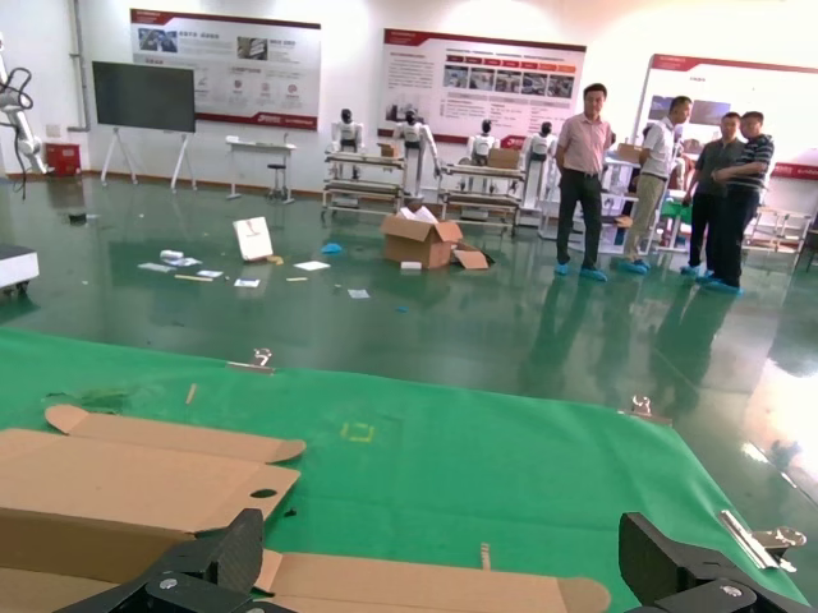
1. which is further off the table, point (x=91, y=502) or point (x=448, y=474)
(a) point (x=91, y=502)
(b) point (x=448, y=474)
(a) point (x=91, y=502)
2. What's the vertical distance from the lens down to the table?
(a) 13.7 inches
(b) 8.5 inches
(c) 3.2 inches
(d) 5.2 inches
(a) 13.7 inches
